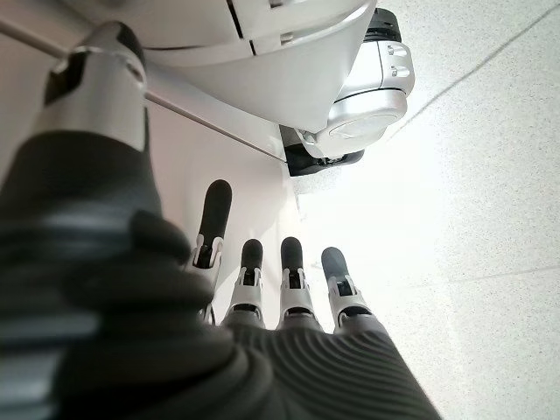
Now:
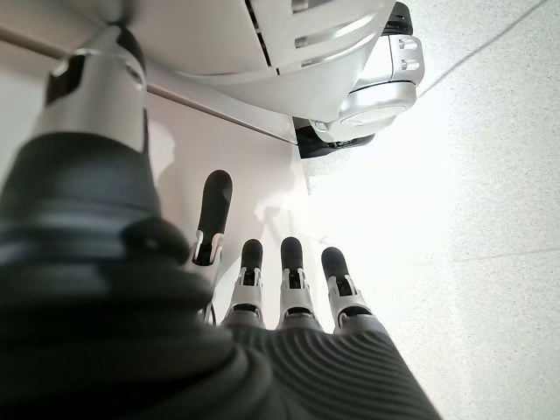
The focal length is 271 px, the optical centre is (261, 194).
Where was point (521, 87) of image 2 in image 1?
[505, 106]
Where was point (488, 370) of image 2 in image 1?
[491, 399]
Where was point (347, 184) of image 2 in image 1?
[338, 202]
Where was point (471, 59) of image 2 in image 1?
[455, 80]
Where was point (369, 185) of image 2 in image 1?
[360, 203]
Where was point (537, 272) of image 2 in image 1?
[535, 292]
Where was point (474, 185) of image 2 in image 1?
[466, 202]
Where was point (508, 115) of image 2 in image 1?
[495, 134]
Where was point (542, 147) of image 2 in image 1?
[530, 164]
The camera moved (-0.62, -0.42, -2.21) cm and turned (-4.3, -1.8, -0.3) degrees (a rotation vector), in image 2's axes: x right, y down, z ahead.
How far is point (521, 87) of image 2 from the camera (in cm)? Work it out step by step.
In image 1: (505, 106)
Lens distortion: too large to triangulate
Estimated depth ~ 57.8 cm
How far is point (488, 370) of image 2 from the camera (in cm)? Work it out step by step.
In image 1: (491, 399)
Lens distortion: too large to triangulate
Estimated depth ~ 61.1 cm
